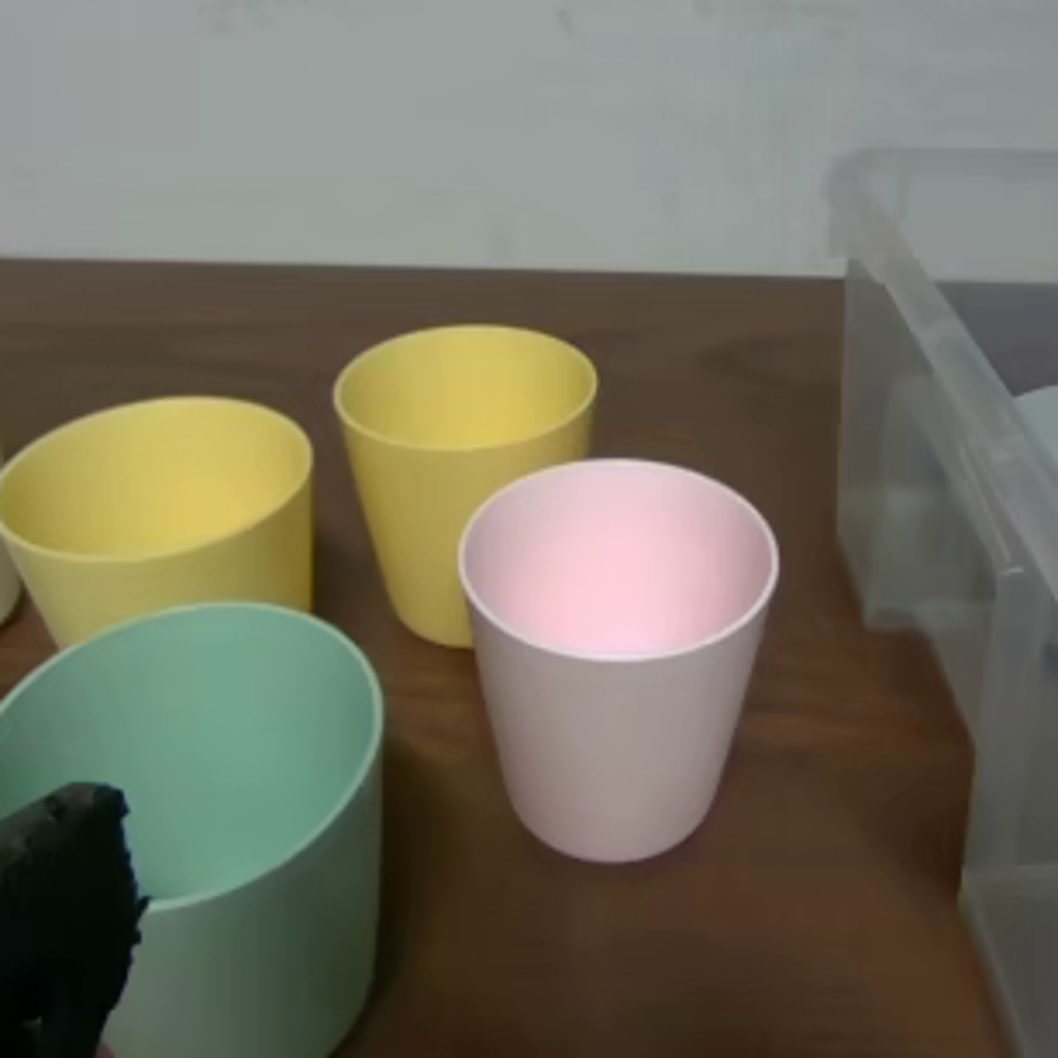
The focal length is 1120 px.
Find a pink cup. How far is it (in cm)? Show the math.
Location: (618, 546)
Opposite edges: (544, 837), (644, 465)
Size in pixels = √((644 − 544)² + (837 − 465)²) = 385 px
Real size ≈ 9.8 cm
Depth = focal length × real size / size in pixels = 1120 × 9.8 / 385 = 28.5 cm
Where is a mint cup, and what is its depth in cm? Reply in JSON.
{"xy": [211, 711], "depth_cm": 25.3}
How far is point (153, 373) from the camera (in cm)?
49.4
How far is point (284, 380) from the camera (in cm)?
49.2
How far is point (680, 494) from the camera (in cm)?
29.2
